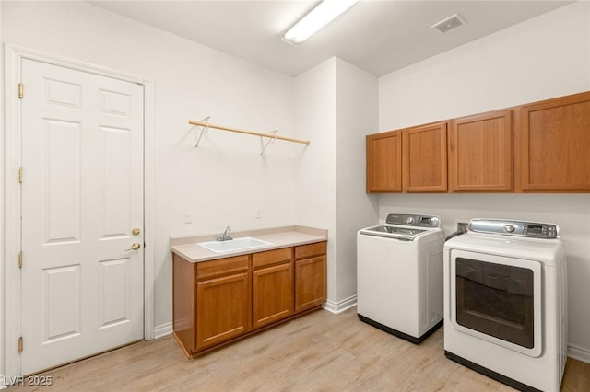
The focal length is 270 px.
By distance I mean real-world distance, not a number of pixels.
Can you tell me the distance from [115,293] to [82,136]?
1332mm

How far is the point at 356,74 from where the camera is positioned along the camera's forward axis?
132 inches

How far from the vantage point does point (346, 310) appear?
125 inches

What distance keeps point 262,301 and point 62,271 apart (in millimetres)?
1632

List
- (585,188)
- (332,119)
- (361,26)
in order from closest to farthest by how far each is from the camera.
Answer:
(585,188) → (361,26) → (332,119)

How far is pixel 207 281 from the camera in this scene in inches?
89.2

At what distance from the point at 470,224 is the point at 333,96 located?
6.35 feet

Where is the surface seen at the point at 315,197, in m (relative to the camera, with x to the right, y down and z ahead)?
(0.25, 0.02, 3.34)

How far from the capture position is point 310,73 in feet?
11.2

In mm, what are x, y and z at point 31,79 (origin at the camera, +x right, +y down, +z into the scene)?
(-1918, -850, 1998)

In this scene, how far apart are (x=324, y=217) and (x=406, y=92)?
185cm

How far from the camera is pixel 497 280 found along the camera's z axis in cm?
197

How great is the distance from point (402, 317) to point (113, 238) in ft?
8.71

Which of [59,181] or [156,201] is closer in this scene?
[59,181]

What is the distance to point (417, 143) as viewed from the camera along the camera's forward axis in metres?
2.94

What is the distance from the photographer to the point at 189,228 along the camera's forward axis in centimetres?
276

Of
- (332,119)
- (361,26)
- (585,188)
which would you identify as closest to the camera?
(585,188)

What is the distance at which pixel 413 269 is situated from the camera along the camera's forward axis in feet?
8.01

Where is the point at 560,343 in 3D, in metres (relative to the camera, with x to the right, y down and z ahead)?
(1.82, 1.02, 1.88)

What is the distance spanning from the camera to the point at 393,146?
3.16 m

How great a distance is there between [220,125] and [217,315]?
74.3 inches

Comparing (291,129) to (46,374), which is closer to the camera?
(46,374)
